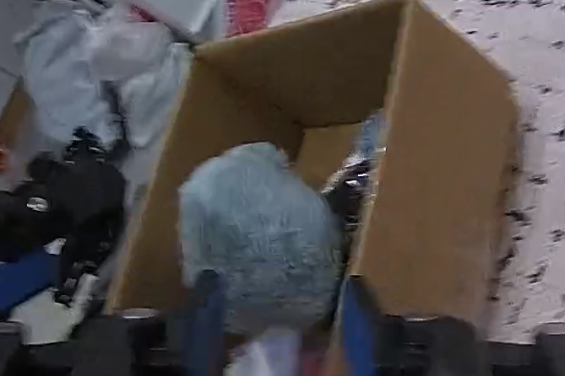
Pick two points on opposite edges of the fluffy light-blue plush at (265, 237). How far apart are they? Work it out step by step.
Actual span ≈ 7.2 cm
Edges: (182, 246), (339, 230)
Span in the image = √((339 - 182)² + (246 - 230)²) = 158 px
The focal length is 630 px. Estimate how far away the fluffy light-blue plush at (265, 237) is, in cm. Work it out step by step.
Distance = focal length × actual span / span in the image = 630 × 7.2 / 158 = 28.7 cm
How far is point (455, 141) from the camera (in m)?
0.236
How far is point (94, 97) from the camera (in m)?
1.466
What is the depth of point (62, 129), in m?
1.492
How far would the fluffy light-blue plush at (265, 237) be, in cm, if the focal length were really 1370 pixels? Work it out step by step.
Distance = focal length × actual span / span in the image = 1370 × 7.2 / 158 = 62.4 cm
